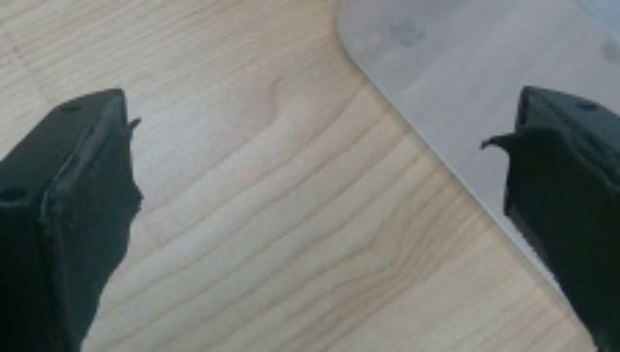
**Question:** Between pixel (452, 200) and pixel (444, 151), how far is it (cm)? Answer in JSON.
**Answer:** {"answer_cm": 1.7}

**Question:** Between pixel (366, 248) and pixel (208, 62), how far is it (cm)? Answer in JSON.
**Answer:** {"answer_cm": 8.6}

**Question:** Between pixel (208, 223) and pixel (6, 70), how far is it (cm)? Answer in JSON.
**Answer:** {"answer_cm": 9.0}

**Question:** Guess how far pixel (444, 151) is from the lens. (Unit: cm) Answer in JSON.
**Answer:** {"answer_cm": 20.7}

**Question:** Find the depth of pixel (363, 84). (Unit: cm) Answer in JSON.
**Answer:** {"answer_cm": 22.1}

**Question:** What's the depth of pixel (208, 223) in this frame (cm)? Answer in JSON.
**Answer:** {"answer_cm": 19.1}

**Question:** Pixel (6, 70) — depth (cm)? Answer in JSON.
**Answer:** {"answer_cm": 20.1}

